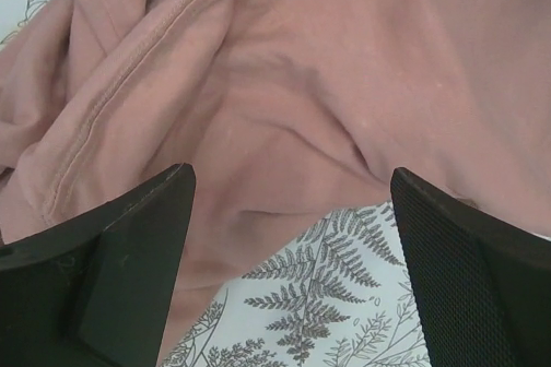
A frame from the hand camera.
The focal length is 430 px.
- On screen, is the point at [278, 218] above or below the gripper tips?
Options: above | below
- below
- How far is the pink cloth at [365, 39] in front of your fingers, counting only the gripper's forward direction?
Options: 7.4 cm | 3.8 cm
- 7.4 cm
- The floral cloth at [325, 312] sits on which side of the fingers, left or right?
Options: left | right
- right
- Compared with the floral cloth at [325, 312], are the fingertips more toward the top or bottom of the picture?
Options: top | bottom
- top
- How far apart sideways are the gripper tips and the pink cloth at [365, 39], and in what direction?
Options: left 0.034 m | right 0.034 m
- right 0.034 m
